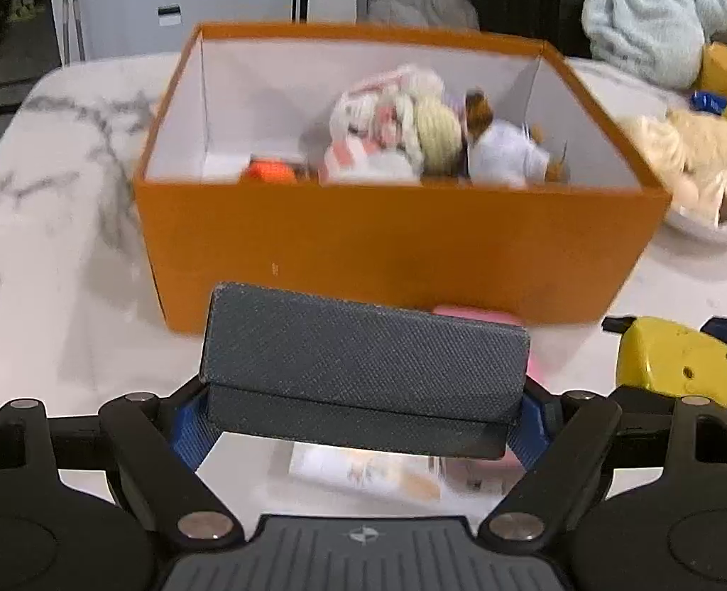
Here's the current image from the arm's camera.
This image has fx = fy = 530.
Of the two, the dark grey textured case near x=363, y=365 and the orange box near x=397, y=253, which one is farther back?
orange box

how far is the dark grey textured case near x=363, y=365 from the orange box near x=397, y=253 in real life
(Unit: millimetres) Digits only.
144

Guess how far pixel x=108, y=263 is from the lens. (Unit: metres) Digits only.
0.321

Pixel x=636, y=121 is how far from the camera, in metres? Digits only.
0.392

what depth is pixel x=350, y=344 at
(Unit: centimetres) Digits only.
11.3

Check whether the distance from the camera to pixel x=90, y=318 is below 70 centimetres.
Yes

